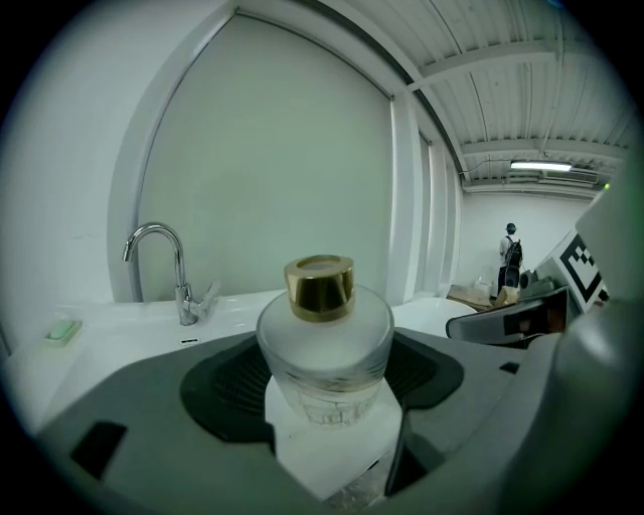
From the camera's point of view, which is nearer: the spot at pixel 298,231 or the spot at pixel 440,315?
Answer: The spot at pixel 298,231.
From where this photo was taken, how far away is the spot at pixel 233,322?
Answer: 383 millimeters.
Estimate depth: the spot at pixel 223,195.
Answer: 493 millimeters.
